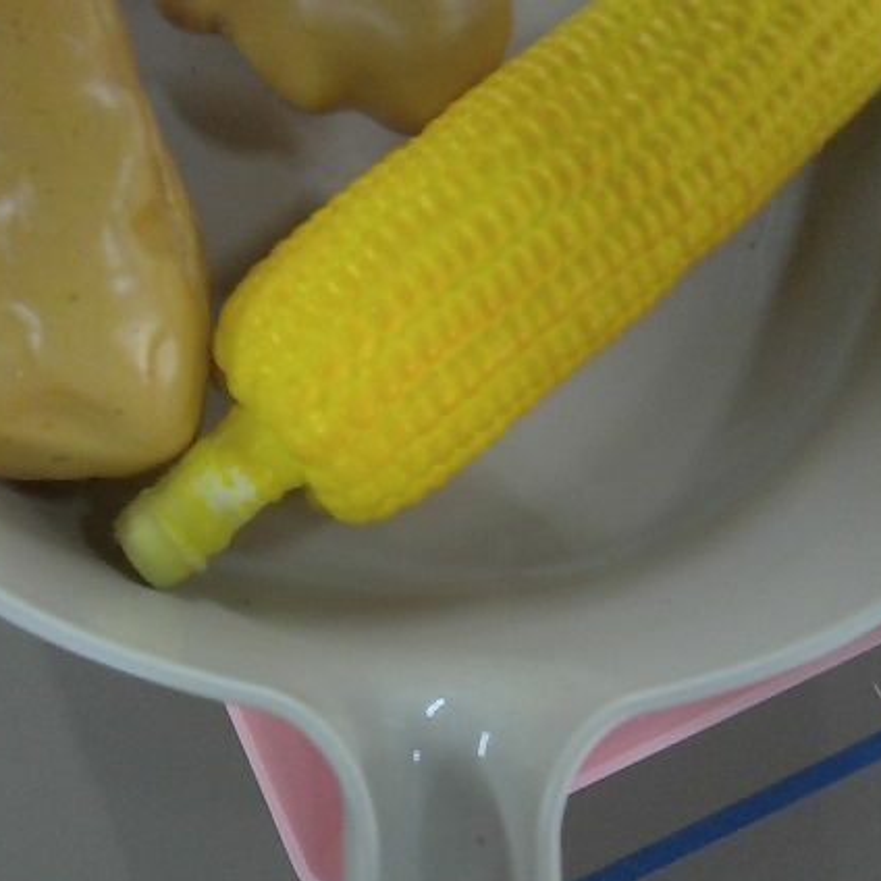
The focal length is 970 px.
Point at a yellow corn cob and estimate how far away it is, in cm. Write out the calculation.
Position in the image: (541, 229)
Edges: (418, 138), (597, 352)
Span in the image = √((597 − 418)² + (352 − 138)²) = 279 px
Physical span ≈ 4.7 cm
Depth = focal length × physical span ÷ span in the image = 970 × 4.7 ÷ 279 = 16.3 cm
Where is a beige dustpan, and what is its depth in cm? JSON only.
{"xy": [458, 834], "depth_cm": 13.7}
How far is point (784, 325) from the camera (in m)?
0.203
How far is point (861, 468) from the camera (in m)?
0.176
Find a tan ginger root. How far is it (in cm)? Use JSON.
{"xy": [352, 42], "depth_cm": 17.1}
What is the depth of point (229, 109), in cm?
19.4
